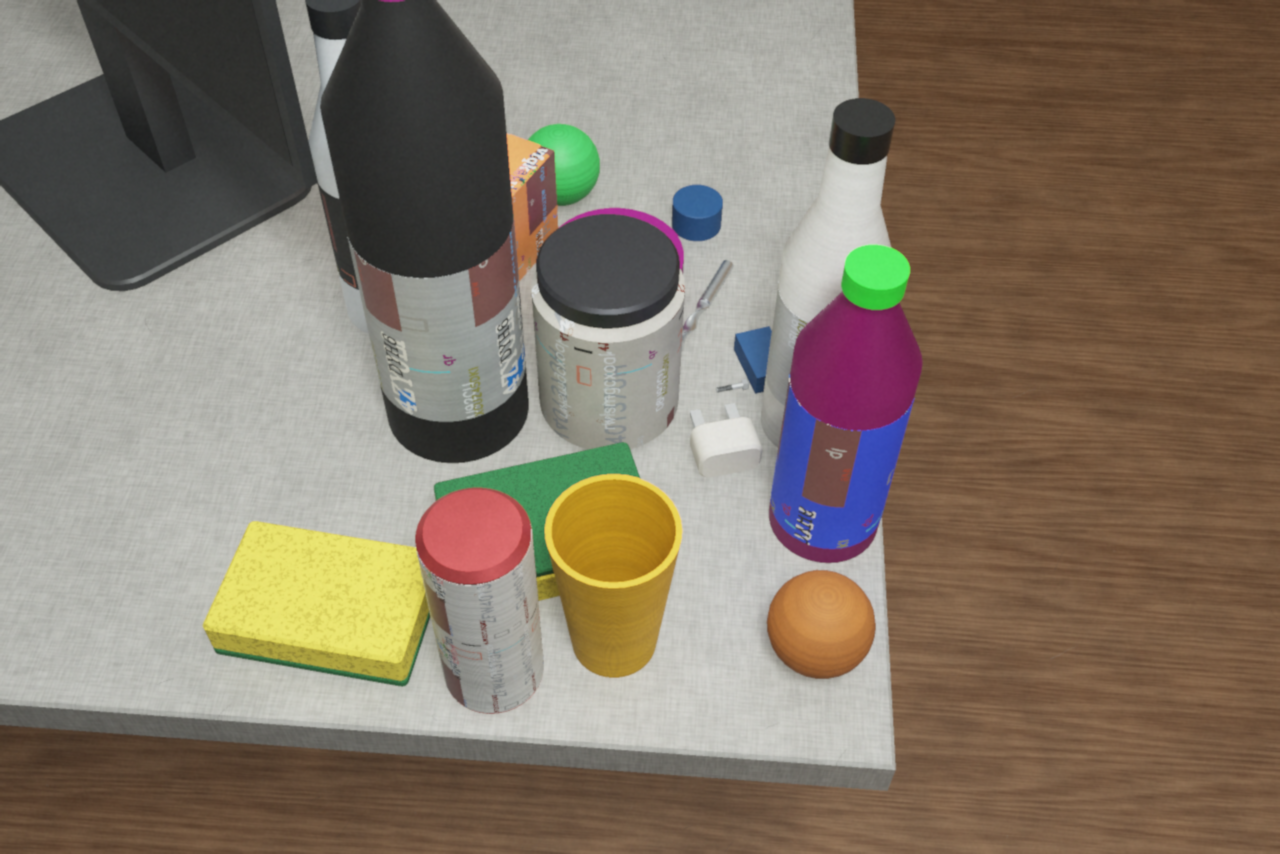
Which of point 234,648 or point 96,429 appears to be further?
point 96,429

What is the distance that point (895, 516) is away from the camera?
153.1 cm

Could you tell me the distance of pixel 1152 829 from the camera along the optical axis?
1.294 metres

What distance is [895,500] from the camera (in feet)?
5.071

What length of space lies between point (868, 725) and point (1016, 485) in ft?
3.132

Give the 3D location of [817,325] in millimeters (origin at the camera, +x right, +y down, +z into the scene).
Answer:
(87, -50, 632)

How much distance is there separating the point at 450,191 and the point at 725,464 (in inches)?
9.60

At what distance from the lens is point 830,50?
1046mm

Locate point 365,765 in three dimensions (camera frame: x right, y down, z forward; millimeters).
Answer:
(-282, 347, 1326)

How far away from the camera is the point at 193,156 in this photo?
93.4cm

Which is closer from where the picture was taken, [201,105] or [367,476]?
[367,476]

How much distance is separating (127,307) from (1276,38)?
1994mm

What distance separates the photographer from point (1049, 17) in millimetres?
2184

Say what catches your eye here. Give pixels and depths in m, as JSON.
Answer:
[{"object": "can", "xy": [482, 597], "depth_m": 0.581}, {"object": "cylinder", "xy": [697, 212], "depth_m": 0.887}]

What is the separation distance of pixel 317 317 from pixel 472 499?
0.308m

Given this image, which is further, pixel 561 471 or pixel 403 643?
pixel 561 471

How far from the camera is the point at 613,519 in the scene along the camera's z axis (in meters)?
0.661

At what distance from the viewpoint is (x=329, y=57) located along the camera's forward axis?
694 mm
